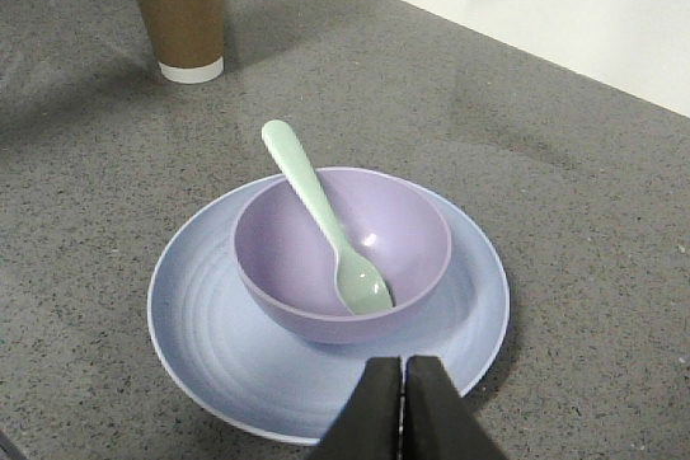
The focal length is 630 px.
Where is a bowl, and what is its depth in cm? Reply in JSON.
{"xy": [394, 226], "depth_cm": 43.8}
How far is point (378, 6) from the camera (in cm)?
74.0
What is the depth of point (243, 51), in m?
0.639
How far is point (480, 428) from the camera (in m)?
0.091
